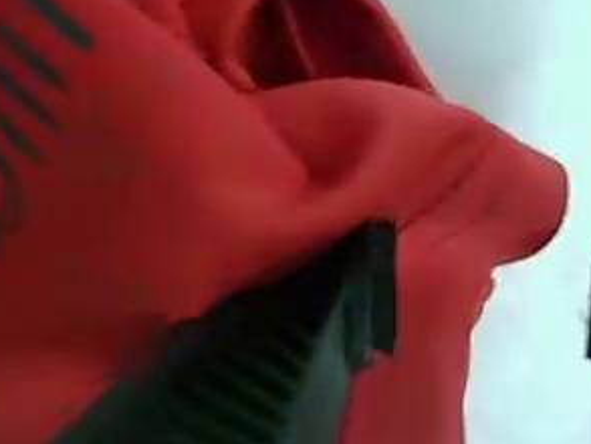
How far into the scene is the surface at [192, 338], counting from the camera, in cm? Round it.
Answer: 11 centimetres
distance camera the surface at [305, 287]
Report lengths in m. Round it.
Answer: 0.12 metres
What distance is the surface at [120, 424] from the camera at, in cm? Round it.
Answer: 10 centimetres
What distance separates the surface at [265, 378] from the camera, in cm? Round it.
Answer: 10 centimetres
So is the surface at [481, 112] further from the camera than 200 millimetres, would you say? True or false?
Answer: False
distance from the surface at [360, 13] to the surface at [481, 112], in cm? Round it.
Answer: 3 centimetres
